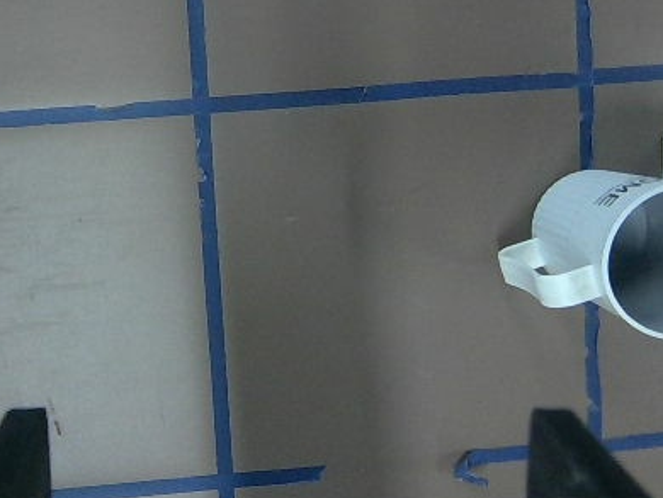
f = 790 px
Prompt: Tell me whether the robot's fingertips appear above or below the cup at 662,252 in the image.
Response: below

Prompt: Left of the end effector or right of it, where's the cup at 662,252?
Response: right

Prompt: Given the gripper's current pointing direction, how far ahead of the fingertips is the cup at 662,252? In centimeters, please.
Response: 30.7

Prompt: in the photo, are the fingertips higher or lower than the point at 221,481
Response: higher

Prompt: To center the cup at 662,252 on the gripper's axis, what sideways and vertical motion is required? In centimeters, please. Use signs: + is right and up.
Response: (24.6, -4.0)

